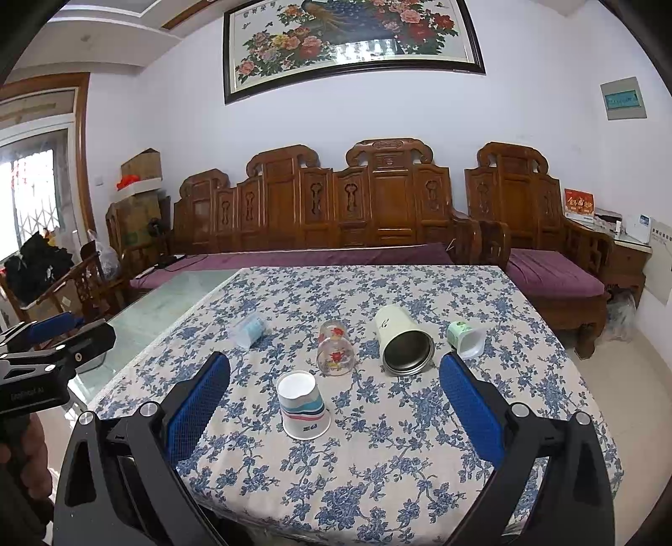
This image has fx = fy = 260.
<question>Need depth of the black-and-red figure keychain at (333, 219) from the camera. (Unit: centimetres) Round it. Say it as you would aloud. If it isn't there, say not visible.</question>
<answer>not visible</answer>
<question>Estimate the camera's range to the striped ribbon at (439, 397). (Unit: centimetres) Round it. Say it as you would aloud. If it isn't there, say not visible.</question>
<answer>not visible</answer>
<question>Locate a paper cup with one point. If it isn't there, say not visible.</question>
<answer>(302, 405)</answer>
